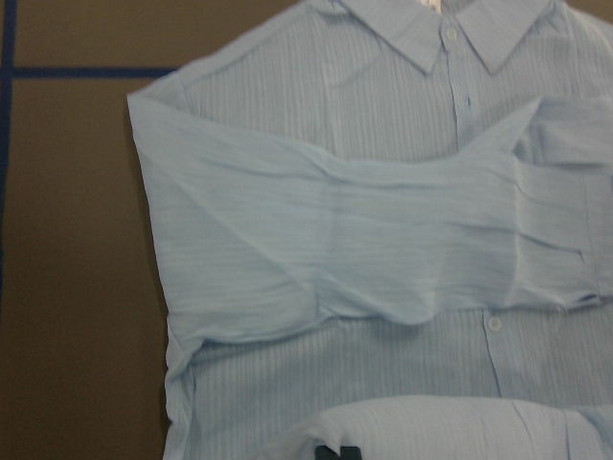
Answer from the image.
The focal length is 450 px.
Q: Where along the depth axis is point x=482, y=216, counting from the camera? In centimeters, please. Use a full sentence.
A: From the viewpoint of this photo, point x=482, y=216 is 38.6 centimeters away.
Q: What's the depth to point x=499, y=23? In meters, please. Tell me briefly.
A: Point x=499, y=23 sits 0.426 meters from the camera.
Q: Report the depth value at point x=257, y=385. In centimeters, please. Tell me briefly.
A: In camera coordinates, point x=257, y=385 has a depth of 34.0 centimeters.
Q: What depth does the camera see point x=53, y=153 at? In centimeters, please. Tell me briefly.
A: From the lens, point x=53, y=153 is about 35.5 centimeters away.
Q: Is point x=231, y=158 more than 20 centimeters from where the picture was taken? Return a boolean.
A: True
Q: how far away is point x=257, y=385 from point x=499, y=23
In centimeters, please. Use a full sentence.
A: Measured in 3D, the distance from point x=499, y=23 to point x=257, y=385 is 39.7 centimeters.
